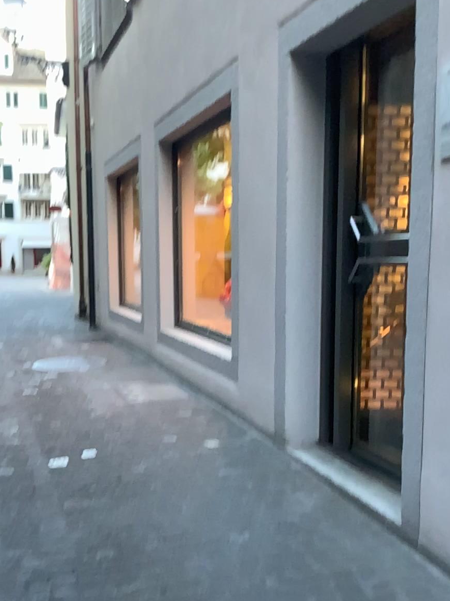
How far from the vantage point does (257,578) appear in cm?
289

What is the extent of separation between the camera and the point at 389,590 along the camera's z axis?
109 inches

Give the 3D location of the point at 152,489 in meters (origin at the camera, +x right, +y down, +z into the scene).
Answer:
(-0.35, 0.91, 3.96)

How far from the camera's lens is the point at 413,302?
2.92 meters

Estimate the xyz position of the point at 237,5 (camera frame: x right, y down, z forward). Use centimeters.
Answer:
(7, -167, 486)

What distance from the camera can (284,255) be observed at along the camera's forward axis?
4.44 m

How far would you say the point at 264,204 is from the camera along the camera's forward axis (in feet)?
14.9

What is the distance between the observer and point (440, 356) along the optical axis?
113 inches

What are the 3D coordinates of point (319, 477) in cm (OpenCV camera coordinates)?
(47, 87, 405)

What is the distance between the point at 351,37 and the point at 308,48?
15.8 inches

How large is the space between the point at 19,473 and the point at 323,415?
5.31 feet

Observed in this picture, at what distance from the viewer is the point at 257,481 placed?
404cm

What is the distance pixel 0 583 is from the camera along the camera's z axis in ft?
9.46

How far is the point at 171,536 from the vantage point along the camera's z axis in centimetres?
333
